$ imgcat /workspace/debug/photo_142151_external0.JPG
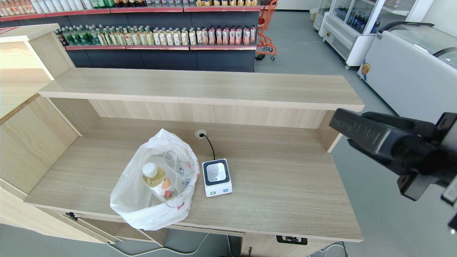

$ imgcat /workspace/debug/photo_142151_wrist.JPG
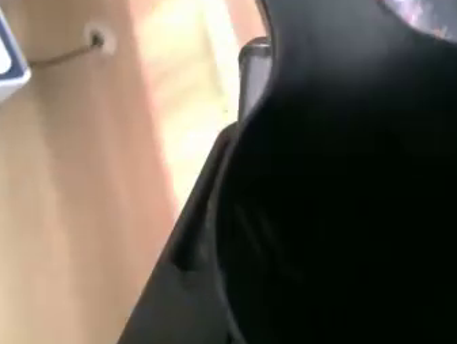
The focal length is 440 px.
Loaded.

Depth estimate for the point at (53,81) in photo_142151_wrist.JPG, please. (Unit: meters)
0.607 meters
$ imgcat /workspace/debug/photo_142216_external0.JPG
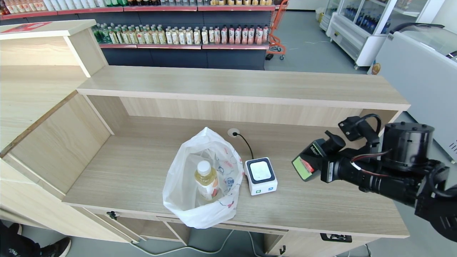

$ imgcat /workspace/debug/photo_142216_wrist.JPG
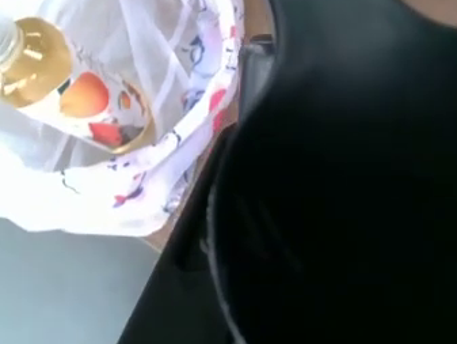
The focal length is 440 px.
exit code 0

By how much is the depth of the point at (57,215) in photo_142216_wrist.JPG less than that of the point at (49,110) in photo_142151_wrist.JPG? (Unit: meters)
0.190 meters
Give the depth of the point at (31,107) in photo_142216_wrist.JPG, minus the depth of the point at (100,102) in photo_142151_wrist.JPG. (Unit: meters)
-0.311 meters
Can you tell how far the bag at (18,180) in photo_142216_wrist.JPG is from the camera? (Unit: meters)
0.369 meters
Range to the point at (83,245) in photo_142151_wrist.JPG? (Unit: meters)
0.565 meters
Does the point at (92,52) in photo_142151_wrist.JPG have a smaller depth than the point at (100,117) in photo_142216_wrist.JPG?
no
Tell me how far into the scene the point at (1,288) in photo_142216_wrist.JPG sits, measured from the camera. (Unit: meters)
1.354 meters
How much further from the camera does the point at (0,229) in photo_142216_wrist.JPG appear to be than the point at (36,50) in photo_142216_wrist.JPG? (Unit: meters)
1.091 meters
